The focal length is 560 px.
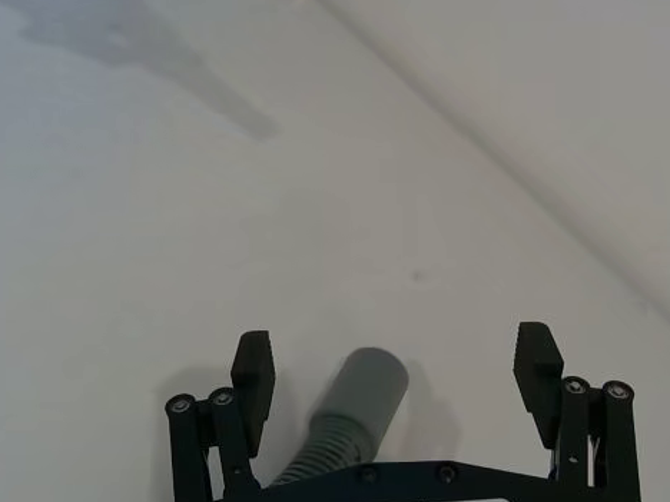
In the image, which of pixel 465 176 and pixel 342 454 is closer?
pixel 342 454

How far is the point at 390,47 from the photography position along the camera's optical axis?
483 mm

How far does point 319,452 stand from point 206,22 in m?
0.32

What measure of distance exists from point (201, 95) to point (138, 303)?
0.16m

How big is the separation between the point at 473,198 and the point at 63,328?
253mm

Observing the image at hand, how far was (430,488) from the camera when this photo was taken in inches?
4.36

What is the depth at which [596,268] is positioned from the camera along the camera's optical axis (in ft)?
1.20

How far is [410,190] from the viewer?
1.159ft

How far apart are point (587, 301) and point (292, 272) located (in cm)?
18.8

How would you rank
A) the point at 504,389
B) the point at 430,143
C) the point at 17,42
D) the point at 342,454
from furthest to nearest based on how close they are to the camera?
1. the point at 430,143
2. the point at 17,42
3. the point at 504,389
4. the point at 342,454

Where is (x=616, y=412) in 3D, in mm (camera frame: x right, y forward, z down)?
(72, 137, 41)

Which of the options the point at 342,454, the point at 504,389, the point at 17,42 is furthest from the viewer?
the point at 17,42

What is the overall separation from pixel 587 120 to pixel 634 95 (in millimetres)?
38

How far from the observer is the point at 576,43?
0.40 m

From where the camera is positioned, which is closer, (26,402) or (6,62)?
(26,402)

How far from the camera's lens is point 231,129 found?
1.108 feet

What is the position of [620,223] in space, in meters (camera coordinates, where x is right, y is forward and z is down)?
(0.215, 0.408, -0.021)

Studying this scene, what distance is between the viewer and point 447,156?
0.39 meters

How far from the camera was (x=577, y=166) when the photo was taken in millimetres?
423

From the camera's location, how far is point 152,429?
0.694ft

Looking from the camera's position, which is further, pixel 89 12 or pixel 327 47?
pixel 327 47

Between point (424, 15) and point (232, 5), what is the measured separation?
0.532ft

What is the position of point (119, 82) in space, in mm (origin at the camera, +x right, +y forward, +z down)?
(-123, 334, -96)
